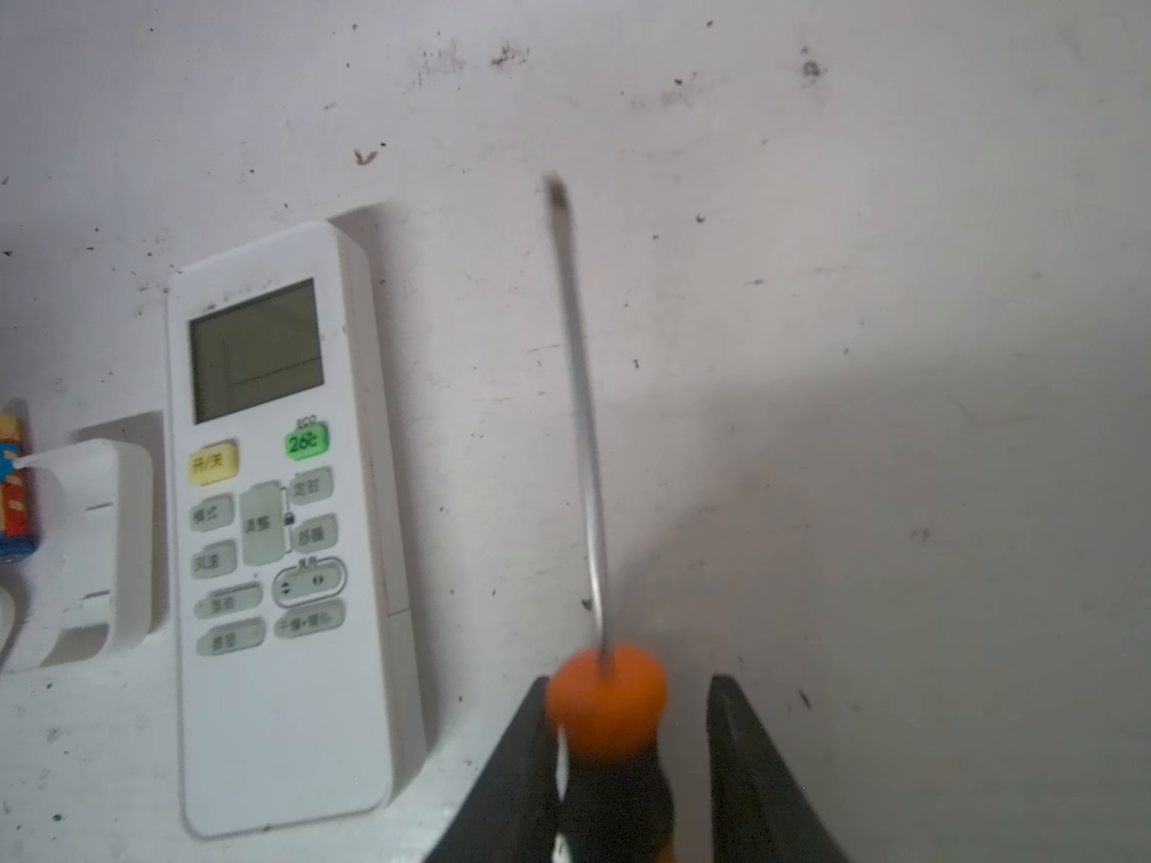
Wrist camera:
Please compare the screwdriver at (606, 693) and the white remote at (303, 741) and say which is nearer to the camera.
the screwdriver
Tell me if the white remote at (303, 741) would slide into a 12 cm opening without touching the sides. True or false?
true
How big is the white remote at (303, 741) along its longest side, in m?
0.127 m
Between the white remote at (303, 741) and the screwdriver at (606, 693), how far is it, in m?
0.074 m
